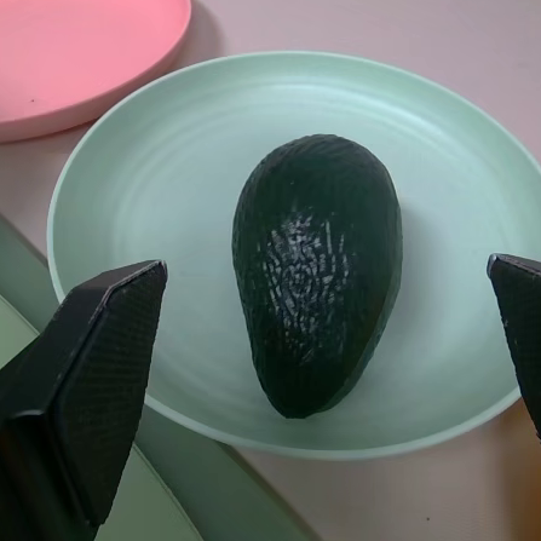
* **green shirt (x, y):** Can't see any green shirt
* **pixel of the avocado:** (317, 269)
